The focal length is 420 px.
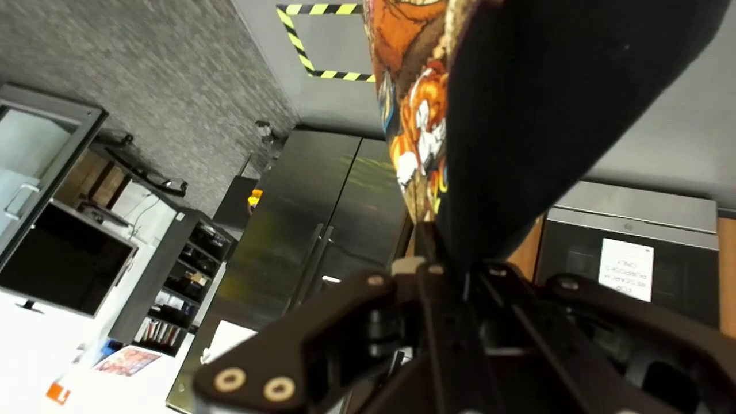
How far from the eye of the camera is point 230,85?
2.60m

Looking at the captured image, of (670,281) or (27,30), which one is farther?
(27,30)

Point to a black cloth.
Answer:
(535,114)

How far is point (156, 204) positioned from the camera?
156.16 inches

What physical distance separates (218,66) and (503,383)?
268.3 cm

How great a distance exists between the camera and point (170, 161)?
381.9cm

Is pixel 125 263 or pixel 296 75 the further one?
pixel 125 263

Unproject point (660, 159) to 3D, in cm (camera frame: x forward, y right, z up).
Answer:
(217.3, 150.3, 24.5)

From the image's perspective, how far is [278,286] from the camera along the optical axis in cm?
257.0

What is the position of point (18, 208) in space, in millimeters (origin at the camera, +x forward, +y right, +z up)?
(2979, -2475, -9)

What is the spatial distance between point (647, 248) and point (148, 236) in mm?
3868

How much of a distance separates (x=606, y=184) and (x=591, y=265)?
64.4 cm

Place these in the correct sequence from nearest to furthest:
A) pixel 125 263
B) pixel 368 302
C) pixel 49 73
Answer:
pixel 368 302
pixel 49 73
pixel 125 263

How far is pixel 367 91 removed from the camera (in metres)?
2.30

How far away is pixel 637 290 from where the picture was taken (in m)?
2.23

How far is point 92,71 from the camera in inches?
111.93

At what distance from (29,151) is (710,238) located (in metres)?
4.63

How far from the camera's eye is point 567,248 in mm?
2469
